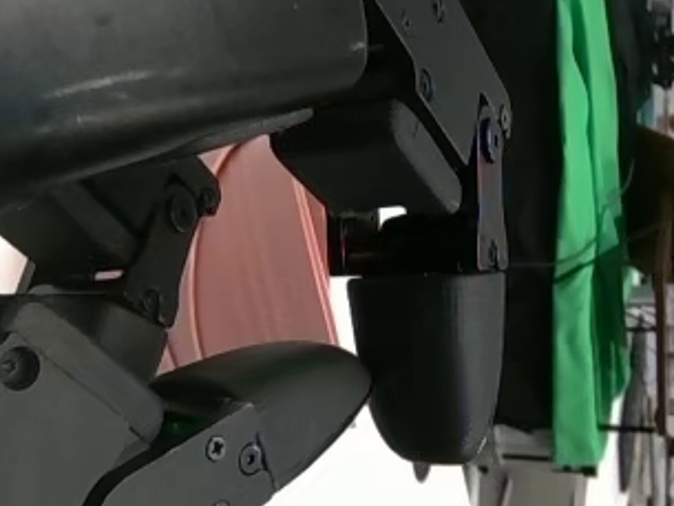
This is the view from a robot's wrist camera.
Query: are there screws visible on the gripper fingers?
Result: Yes, several.
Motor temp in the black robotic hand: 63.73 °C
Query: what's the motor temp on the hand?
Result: The hand's motor temp is 63.73 °C.
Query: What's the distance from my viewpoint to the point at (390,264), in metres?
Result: 0.148m.
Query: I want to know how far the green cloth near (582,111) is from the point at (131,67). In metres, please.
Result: 1.040m.
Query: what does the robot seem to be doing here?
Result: It seems to be reaching for or handling the smooth pinkish object behind its fingers, though the grip isn't clear.
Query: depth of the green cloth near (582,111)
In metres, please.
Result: 1.053m.
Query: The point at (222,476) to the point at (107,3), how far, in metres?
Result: 0.064m.
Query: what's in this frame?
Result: A black robotic hand's jointed fingers fill most of the view, with a smooth pinkish object behind them, a bright green cloth to the right and a cluttered background.
